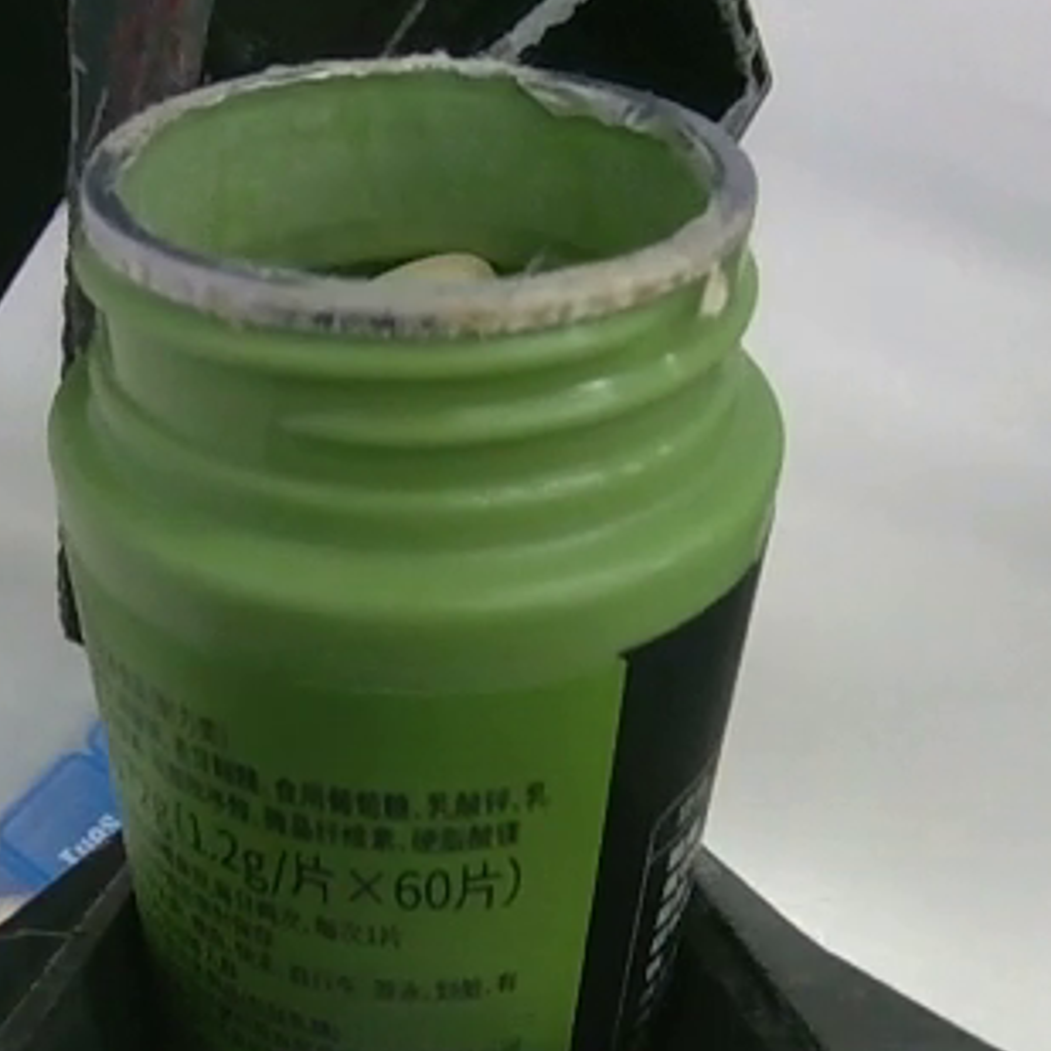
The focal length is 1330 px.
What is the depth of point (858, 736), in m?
0.354
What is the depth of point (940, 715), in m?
0.361
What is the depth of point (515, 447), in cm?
7.0
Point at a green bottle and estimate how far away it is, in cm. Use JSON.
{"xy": [416, 539], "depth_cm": 7.2}
